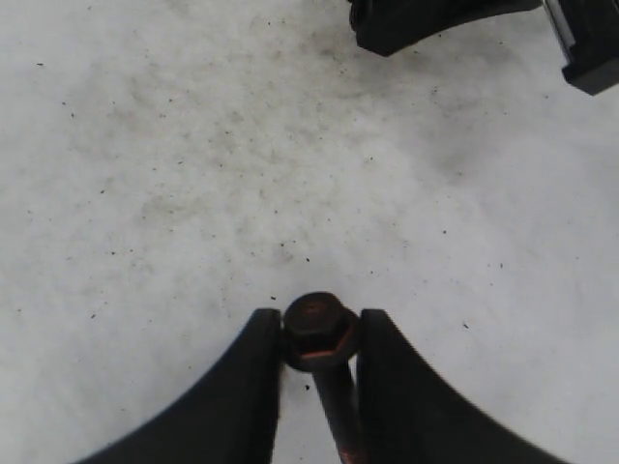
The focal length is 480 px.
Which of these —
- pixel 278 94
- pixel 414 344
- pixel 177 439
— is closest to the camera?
pixel 177 439

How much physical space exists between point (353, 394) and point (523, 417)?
0.126m

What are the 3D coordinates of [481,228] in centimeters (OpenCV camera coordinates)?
(8.7, 0.9, 24.4)

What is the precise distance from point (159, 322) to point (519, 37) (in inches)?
10.98

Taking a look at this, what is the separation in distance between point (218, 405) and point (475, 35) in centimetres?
29.5

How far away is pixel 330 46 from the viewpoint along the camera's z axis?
27.5 centimetres

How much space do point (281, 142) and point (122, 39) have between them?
9.8 cm

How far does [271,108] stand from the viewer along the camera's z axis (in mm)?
248

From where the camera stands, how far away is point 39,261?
19.3 centimetres

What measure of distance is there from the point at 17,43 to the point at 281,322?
0.683ft

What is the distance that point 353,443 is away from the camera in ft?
0.398

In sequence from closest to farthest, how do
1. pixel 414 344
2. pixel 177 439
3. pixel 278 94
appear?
pixel 177 439
pixel 414 344
pixel 278 94

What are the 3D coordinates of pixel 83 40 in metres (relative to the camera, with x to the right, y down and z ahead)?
(-0.114, -0.086, 0.242)

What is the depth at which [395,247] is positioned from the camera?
9.01 inches

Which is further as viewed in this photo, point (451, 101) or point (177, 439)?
point (451, 101)

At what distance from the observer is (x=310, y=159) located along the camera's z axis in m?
0.240

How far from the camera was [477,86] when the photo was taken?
0.939 feet

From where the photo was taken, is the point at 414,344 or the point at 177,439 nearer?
the point at 177,439

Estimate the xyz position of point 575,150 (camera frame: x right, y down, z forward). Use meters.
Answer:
(0.154, -0.036, 0.281)

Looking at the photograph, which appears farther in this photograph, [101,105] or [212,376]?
[101,105]

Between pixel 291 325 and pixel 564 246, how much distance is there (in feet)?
0.639

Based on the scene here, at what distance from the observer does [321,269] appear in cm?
21.6

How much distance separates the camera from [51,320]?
0.606 ft
